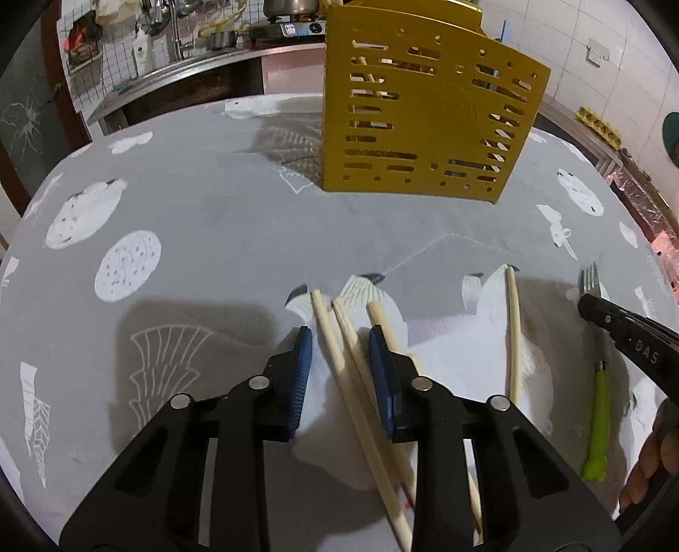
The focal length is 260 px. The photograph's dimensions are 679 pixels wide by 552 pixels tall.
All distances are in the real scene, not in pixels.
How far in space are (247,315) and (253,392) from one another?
61 mm

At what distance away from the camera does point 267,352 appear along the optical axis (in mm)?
117

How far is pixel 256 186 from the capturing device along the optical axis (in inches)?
7.11

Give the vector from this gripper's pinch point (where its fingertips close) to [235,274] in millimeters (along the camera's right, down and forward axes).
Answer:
(-58, -32, 9)

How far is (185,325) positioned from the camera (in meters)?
0.120

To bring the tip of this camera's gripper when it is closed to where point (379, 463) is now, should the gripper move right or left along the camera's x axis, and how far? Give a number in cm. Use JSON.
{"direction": "right", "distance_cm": 1.7}

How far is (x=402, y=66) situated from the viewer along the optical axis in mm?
111

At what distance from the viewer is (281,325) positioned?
125 millimetres

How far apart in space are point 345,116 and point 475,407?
15.8 cm

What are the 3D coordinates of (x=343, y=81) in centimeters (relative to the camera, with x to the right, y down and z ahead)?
(0.2, -10.5, 11.9)

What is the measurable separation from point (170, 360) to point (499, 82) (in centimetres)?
24.9

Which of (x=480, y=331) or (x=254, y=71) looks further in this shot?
(x=254, y=71)

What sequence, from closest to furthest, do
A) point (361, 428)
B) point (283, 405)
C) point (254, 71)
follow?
point (283, 405) → point (361, 428) → point (254, 71)

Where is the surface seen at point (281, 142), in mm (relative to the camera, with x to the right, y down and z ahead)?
(-53, -116, 214)

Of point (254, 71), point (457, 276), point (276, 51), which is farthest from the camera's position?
point (254, 71)

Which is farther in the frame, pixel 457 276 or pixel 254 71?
pixel 254 71

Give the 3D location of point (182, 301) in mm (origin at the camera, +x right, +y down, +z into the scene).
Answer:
(-88, 17, 127)

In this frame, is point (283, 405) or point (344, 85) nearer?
point (283, 405)

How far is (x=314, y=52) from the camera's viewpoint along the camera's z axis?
29.89 inches

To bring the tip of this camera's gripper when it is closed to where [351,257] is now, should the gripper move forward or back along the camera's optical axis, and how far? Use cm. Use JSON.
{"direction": "forward", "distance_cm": 2.0}

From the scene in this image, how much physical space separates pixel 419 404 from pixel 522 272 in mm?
137

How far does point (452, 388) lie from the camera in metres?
0.110

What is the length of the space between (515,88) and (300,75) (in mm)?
994

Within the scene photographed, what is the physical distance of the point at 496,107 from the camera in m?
0.126

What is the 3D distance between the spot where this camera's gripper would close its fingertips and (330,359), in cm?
1.6

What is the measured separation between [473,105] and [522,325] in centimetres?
14.1

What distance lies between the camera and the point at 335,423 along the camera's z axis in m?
0.101
